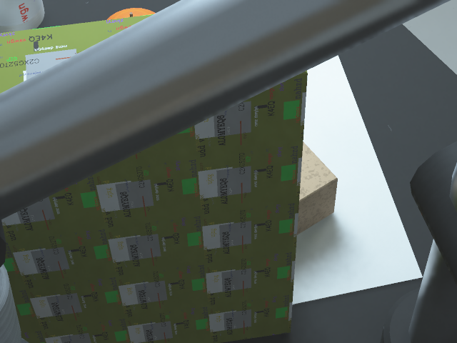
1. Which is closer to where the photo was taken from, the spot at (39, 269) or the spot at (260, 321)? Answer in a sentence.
Of the spot at (39, 269) and the spot at (260, 321), nearest the camera position is the spot at (39, 269).
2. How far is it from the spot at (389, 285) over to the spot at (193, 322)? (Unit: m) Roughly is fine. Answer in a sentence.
Between the spot at (389, 285) and the spot at (193, 322), the distance is 0.16m.
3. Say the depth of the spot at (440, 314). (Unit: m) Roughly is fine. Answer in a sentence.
The estimated depth of the spot at (440, 314) from the camera is 0.64m.
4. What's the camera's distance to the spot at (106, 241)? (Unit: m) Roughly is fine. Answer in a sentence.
The camera is separated from the spot at (106, 241) by 0.61m.
